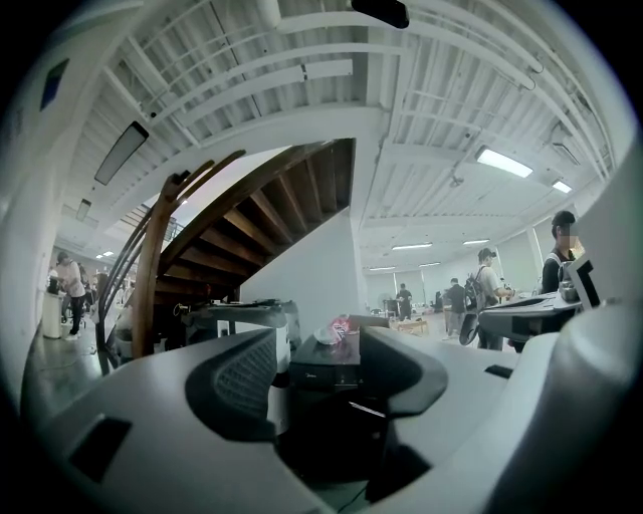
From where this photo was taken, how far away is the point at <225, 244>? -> 1.48 meters
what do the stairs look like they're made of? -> wood
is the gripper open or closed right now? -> open
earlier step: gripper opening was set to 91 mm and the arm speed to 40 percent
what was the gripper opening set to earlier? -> 91 mm
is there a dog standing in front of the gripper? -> no
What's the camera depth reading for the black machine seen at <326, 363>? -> 0.63 meters
